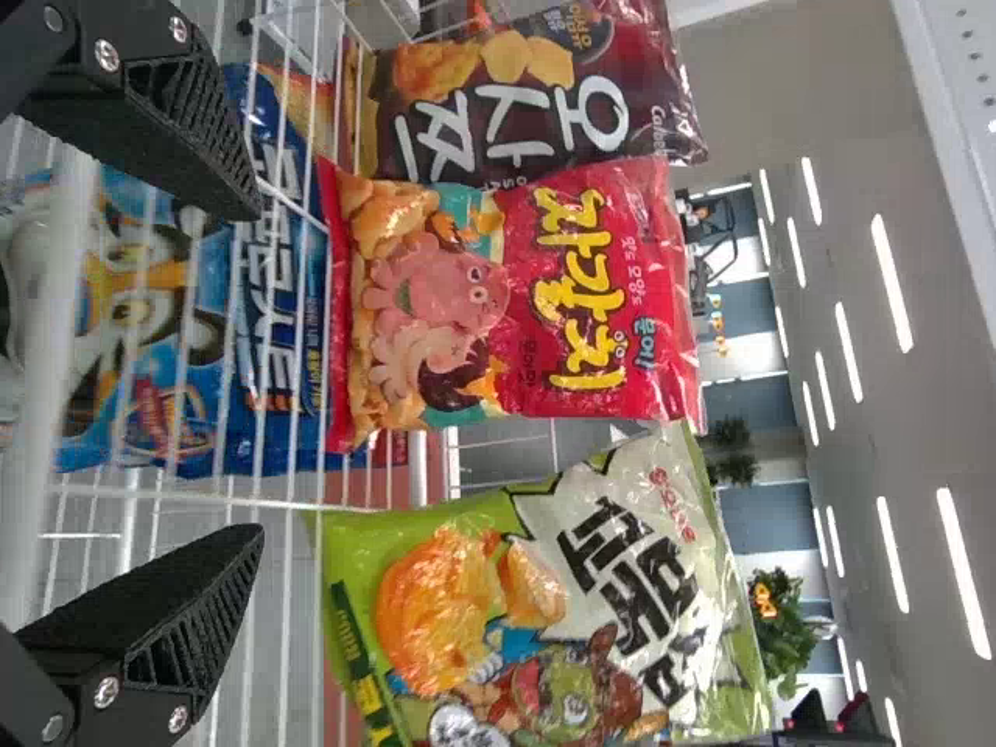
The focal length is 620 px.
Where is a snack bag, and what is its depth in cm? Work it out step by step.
Pixel: (568, 610)
Edges: (340, 676), (736, 573)
Size in the image = sqrt((736 - 340)**2 + (676 - 573)**2) = 409 px
Real size ~ 21.1 cm
Distance from the camera = focal length * real size / size in the image = 620 * 21.1 / 409 = 32.0 cm
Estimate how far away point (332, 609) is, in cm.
30.4
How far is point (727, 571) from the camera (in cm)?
32.9
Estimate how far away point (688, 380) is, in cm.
35.2
